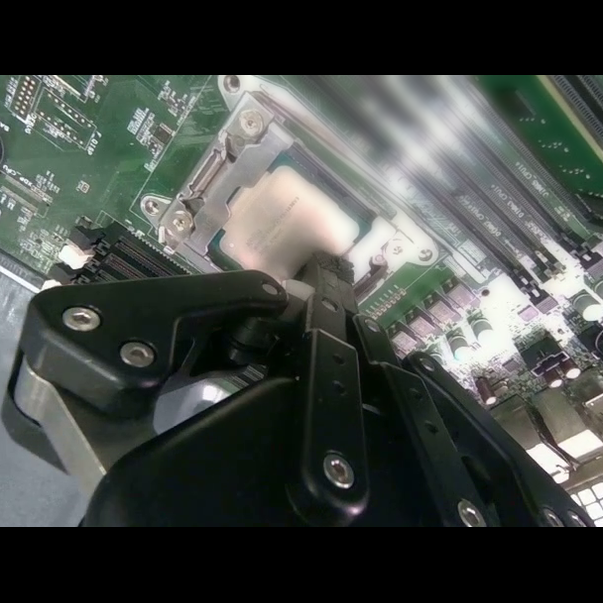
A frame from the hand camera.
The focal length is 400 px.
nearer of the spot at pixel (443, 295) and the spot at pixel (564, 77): the spot at pixel (564, 77)
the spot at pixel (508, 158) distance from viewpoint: 13 centimeters
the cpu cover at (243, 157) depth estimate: 13 centimeters
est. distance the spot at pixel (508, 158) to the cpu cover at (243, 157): 9 centimeters
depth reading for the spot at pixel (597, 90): 12 centimeters
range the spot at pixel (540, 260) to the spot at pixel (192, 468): 14 centimeters
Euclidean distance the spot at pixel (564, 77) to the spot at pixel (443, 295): 8 centimeters
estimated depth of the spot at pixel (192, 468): 6 centimeters
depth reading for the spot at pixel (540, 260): 15 centimeters
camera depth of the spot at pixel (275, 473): 6 centimeters
